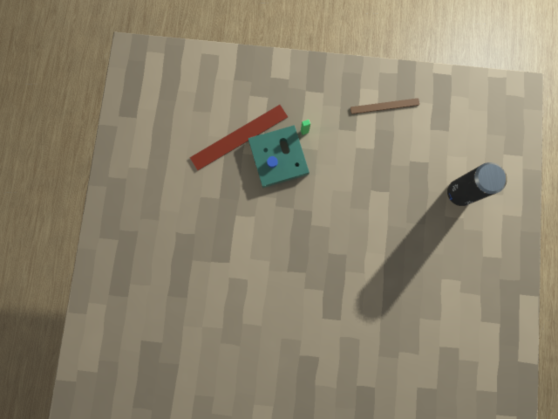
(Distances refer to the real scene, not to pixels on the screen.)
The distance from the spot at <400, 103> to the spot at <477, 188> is 244 mm.
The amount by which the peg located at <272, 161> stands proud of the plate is 12 mm.
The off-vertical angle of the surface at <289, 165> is 90 degrees.
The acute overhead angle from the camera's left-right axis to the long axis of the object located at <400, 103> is 8 degrees.
